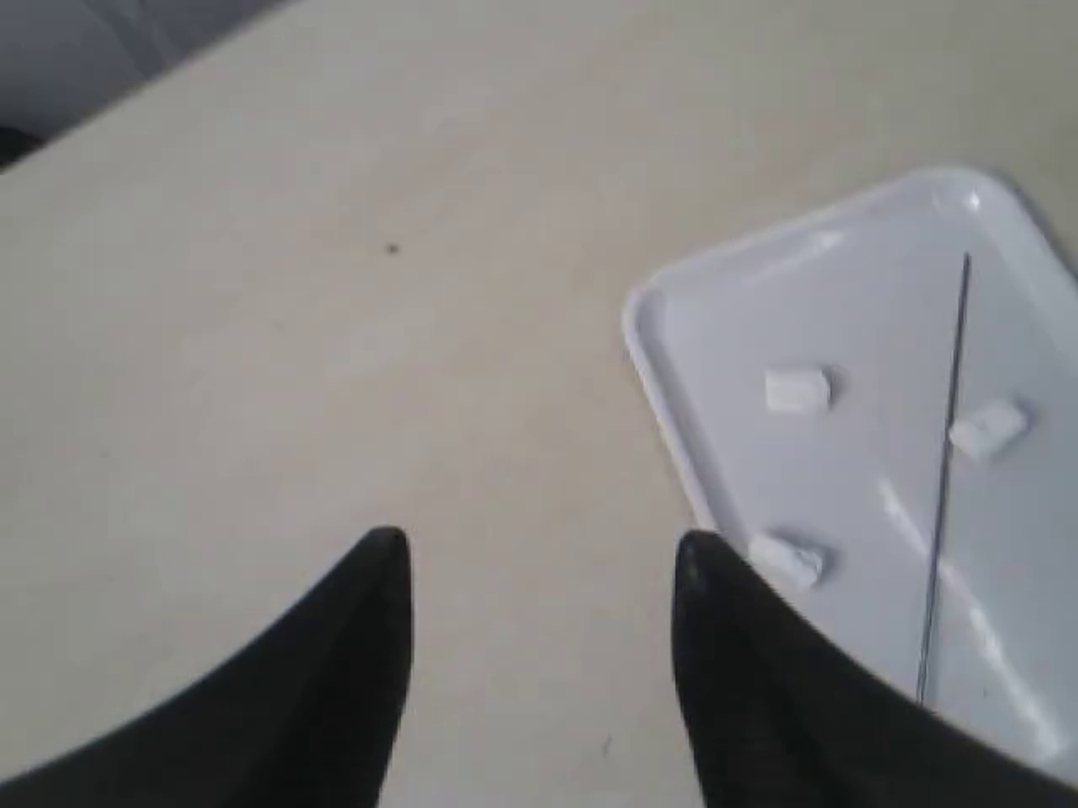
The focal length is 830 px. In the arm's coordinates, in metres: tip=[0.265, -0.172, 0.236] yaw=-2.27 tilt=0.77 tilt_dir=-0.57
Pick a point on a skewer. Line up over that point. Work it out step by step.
Skewer: at (947, 455)
Going straight down, the gripper lands at: (614, 678)
Gap right in the image ≈ 0.149 m
Gap up in the image ≈ 0.091 m
Image right, in the arm's axes = (cos(yaw), sin(yaw)) = (cos(-2.27), sin(-2.27)) = (-0.644, -0.765)
Image up, in the arm's axes = (-sin(yaw), cos(yaw)) = (0.765, -0.644)
Move = gap right · image right + gap up · image up = 0.149 · (-0.644, -0.765) + 0.091 · (0.765, -0.644) = (-0.026, -0.173) m
Goal = tip + move = (0.265, -0.172) + (-0.026, -0.173) = (0.239, -0.345) m
Distance to move = √((-0.026)² + (-0.173)²) = 0.175 m
Lined up before moving (within 0.02 m)? 0.175 ≥ 0.02, so no
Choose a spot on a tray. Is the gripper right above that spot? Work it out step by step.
Tray: at (649, 337)
Going straight down, the gripper lands at: (614, 678)
Gap right in the image ≈ 0.023 m
Gap up in the image ≈ 0.159 m
Image right, in the arm's axes = (cos(yaw), sin(yaw)) = (cos(-2.27), sin(-2.27)) = (-0.644, -0.765)
Image up, in the arm's axes = (-sin(yaw), cos(yaw)) = (0.765, -0.644)
Move = gap right · image right + gap up · image up = 0.023 · (-0.644, -0.765) + 0.159 · (0.765, -0.644) = (0.107, -0.120) m
Goal = tip + move = (0.265, -0.172) + (0.107, -0.120) = (0.372, -0.292) m
Distance to move = √(0.107² + (-0.120)²) = 0.161 m
Lined up (within 0.02 m)? 0.161 ≥ 0.02, so no
